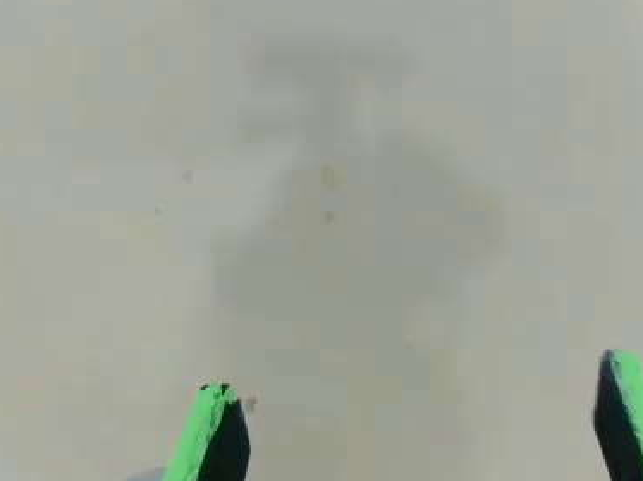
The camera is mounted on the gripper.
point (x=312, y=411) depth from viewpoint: 36cm
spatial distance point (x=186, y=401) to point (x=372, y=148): 18cm
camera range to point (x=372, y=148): 34cm
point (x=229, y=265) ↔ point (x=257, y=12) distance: 14cm
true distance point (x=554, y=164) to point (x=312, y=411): 20cm
